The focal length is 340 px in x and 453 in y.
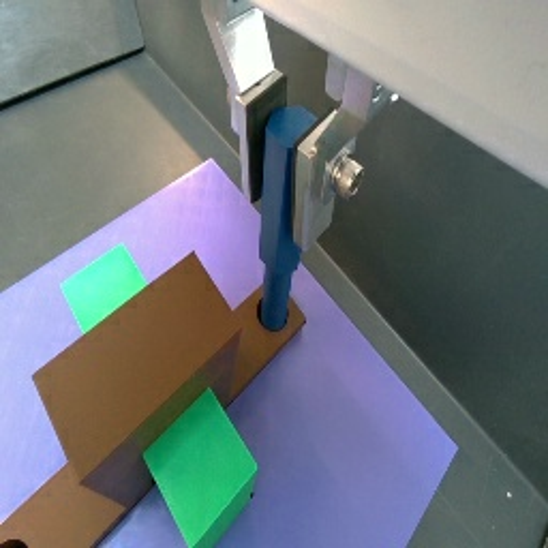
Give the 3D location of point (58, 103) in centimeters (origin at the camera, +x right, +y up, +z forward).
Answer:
(-23.2, 14.1, 36.7)

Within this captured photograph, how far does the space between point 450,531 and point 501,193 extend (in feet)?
0.549

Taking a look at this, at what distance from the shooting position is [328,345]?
0.683 ft

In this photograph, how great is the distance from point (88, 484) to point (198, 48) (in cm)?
34.7

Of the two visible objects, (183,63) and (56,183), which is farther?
(183,63)

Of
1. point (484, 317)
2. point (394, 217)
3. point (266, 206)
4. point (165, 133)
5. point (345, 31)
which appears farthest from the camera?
point (165, 133)

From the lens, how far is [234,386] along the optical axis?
181 millimetres

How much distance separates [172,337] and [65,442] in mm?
39

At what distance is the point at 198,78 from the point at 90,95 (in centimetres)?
12.5

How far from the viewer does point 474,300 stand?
9.16 inches

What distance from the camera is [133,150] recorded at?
1.136ft

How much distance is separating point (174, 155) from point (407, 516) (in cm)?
30.9

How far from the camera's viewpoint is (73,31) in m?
0.386

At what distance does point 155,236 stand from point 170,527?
0.137 m

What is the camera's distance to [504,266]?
0.215 metres

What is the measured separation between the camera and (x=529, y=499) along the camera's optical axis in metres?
0.231

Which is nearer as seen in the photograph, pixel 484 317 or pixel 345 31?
pixel 345 31

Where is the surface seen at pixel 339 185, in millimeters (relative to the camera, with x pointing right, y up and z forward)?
(25, 24, 118)

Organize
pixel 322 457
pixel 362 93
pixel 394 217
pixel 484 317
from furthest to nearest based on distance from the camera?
pixel 394 217, pixel 484 317, pixel 322 457, pixel 362 93

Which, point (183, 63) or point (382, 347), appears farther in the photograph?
point (183, 63)

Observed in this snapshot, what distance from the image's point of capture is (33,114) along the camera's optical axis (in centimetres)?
35.5

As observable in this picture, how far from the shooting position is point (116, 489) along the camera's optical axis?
0.123 metres

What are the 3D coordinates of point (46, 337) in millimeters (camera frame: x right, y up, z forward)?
(-129, -28, 193)
